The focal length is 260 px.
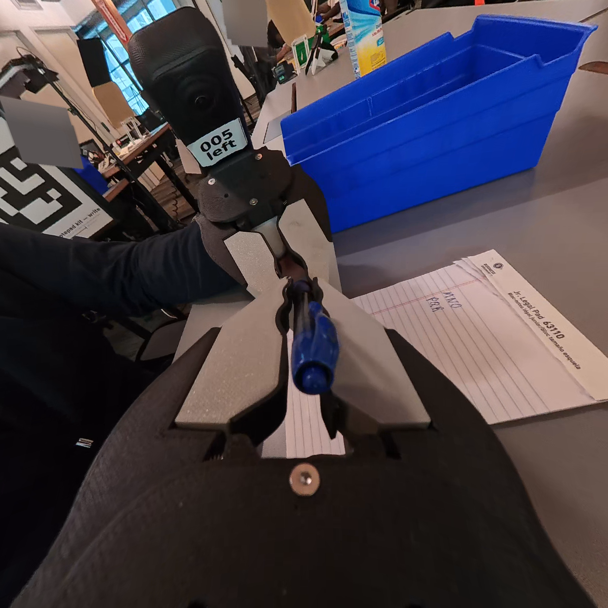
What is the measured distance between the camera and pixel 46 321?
320 millimetres

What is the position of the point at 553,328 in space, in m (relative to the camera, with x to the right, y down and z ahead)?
(0.163, 0.016, 0.167)

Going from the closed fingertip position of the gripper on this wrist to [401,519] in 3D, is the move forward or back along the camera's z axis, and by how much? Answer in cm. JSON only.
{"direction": "back", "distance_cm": 10.8}

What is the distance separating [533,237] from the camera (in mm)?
214

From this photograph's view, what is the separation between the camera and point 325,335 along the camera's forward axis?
6.5cm

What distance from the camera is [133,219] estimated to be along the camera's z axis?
1.969m

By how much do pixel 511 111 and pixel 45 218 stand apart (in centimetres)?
93.3

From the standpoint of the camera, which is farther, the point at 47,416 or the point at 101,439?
the point at 101,439

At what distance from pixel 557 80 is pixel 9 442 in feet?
1.952

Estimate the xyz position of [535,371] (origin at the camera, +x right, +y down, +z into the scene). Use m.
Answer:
(0.141, 0.042, 0.156)

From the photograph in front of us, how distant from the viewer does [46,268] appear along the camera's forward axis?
0.331 m

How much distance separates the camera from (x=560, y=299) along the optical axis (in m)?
0.177

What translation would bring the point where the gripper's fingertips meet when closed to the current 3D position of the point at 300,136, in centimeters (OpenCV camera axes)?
(-0.5, -25.6, 25.9)

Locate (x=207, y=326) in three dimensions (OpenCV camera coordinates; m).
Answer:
(-0.122, 0.029, 0.322)

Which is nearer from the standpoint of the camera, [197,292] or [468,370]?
[468,370]

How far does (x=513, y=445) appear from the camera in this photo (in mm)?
141

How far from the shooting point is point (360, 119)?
0.393 meters

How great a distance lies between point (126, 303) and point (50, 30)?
6.204 m

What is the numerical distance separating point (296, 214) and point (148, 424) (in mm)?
150

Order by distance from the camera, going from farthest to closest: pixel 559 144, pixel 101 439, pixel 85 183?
pixel 85 183, pixel 101 439, pixel 559 144

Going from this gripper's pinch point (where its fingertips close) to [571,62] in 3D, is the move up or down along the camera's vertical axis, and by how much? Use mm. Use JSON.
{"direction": "up", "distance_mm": 170}

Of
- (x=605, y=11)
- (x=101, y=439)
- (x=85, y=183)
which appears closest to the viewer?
(x=101, y=439)

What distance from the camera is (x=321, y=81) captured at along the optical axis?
3.278 ft

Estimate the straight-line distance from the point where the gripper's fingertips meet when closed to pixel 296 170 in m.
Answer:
0.093

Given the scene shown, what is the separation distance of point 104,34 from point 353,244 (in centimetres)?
666.1

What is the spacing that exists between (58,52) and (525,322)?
632.0 cm

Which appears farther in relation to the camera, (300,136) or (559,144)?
(300,136)
